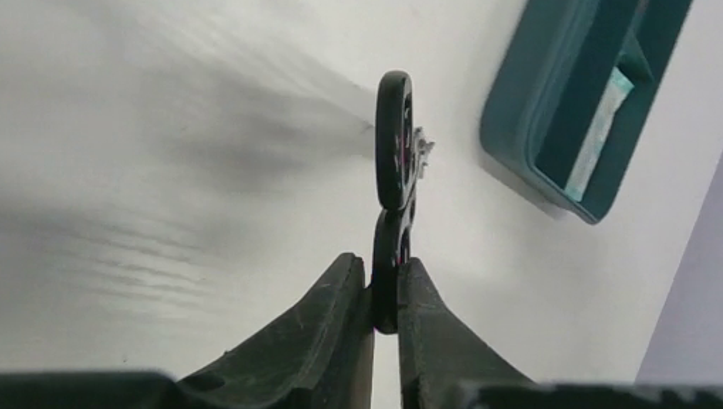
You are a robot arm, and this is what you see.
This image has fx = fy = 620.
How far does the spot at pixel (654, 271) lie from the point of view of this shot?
Approx. 65.3cm.
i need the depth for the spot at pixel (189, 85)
Approx. 18.2cm.
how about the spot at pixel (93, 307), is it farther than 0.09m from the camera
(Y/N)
Y.
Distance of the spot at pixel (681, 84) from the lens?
Approx. 52.9cm.
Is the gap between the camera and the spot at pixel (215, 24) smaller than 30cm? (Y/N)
Y.
